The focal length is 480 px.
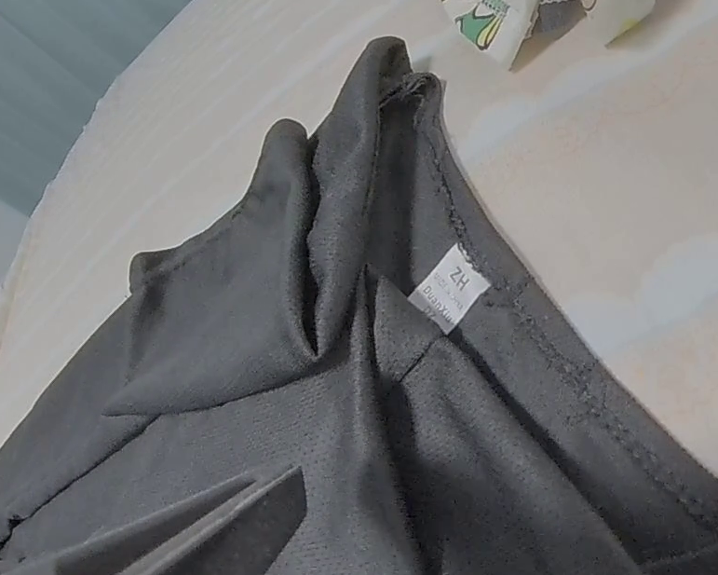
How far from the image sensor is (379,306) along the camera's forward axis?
143 mm

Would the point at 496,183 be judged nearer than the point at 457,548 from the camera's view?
No

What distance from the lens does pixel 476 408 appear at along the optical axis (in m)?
0.112

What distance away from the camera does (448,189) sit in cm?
15.0

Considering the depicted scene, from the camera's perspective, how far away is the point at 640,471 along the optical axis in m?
0.083

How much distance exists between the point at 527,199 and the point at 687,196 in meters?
0.045

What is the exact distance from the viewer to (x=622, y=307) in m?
0.097

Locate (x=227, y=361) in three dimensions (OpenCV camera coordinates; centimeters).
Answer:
(-4.4, 2.5, 16.7)

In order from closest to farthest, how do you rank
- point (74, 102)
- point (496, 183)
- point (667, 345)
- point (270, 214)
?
point (667, 345), point (496, 183), point (270, 214), point (74, 102)

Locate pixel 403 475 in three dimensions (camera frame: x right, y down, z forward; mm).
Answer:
(9, 47, 118)

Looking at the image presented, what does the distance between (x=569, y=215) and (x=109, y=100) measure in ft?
4.415

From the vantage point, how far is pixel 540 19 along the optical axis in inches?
6.03

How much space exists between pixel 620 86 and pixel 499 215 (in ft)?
0.179

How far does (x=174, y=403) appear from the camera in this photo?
194mm

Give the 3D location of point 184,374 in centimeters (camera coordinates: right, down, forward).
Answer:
(-6.6, 3.3, 18.8)

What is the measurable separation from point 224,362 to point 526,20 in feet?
0.506

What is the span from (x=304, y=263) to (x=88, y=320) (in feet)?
0.974

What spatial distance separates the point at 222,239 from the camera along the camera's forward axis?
23.2 centimetres

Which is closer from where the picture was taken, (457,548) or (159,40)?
(457,548)

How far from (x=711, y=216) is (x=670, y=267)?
1.6 cm

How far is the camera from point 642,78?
11.6cm

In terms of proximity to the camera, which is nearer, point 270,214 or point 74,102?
point 270,214

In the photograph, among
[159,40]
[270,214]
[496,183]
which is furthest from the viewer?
[159,40]
